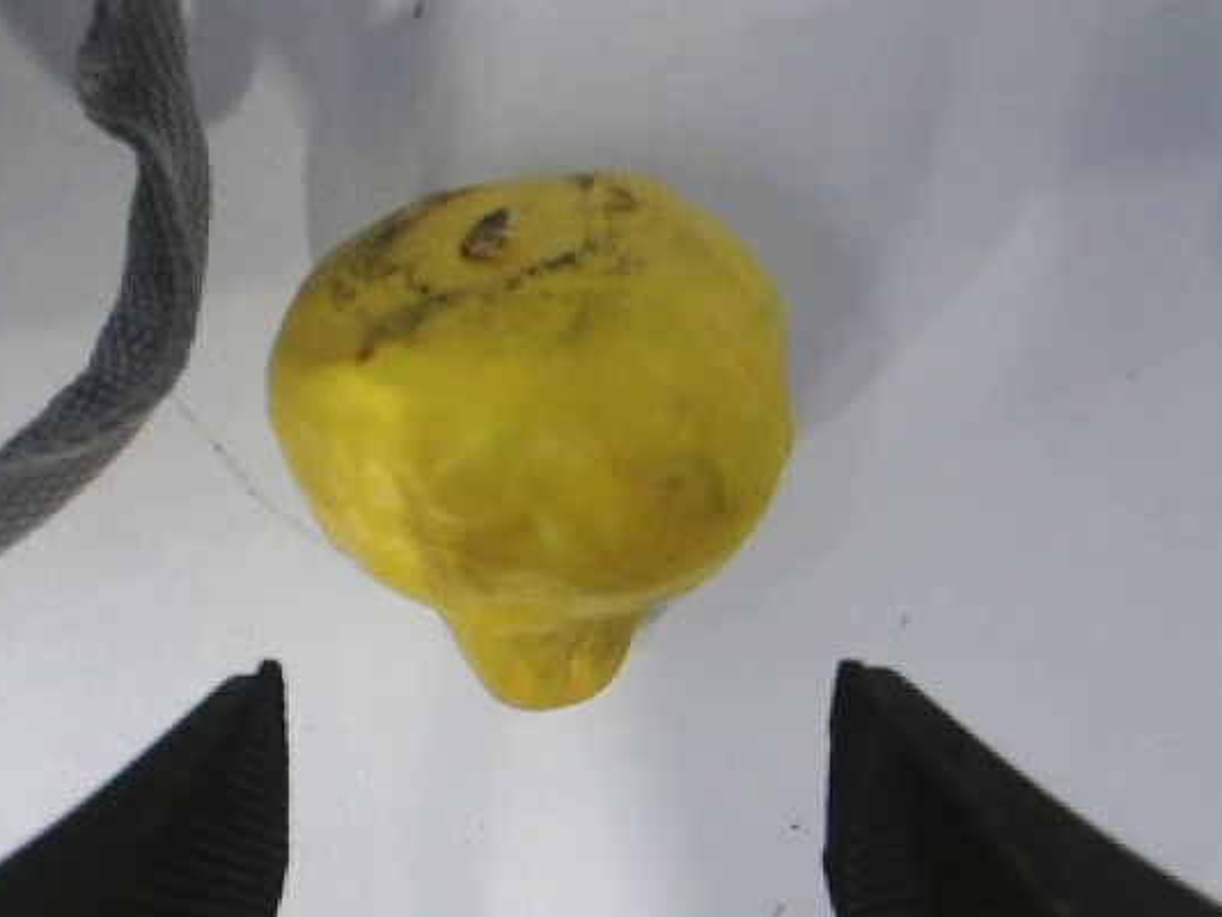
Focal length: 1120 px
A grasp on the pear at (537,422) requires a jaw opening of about 6.6 centimetres.
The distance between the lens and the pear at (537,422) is 13.2 centimetres.
